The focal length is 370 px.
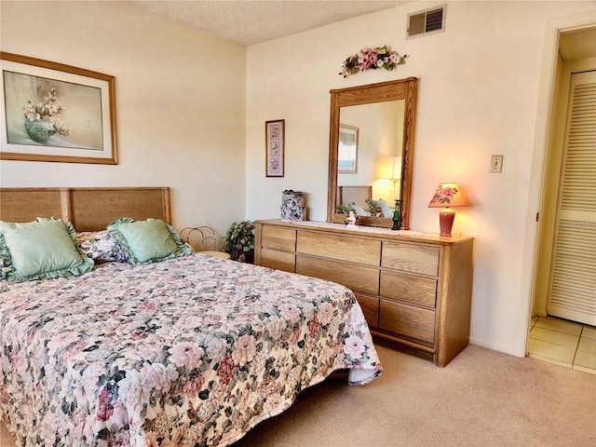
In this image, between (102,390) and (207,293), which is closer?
(102,390)

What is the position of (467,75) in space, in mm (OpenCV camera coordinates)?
(1222, -1061, 2668)

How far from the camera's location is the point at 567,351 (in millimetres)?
2709

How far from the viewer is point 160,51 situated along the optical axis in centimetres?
326

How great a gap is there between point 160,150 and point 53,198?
976 mm

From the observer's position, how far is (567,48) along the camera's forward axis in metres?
2.90

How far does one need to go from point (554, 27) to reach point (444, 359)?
7.32 feet

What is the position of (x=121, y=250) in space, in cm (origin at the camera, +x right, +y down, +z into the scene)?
(-125, 19, 262)

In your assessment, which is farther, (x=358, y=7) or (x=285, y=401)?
(x=358, y=7)

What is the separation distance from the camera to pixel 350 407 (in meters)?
2.00

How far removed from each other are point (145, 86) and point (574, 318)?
426cm

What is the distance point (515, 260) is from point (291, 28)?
2.78 metres

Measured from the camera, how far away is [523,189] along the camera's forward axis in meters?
2.50

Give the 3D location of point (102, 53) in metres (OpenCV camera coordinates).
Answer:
(-1.52, -1.32, 2.89)

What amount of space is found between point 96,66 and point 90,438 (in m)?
2.72

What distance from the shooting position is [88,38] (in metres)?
2.80

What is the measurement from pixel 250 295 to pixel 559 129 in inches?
123

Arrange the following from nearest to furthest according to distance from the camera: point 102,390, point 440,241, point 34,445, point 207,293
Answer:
point 102,390
point 34,445
point 207,293
point 440,241

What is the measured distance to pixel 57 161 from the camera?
270 centimetres

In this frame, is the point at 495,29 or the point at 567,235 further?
the point at 567,235

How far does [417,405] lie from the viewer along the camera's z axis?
2020 mm

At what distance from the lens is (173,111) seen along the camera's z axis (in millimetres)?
3414

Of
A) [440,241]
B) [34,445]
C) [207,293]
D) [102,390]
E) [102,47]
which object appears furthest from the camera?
[102,47]
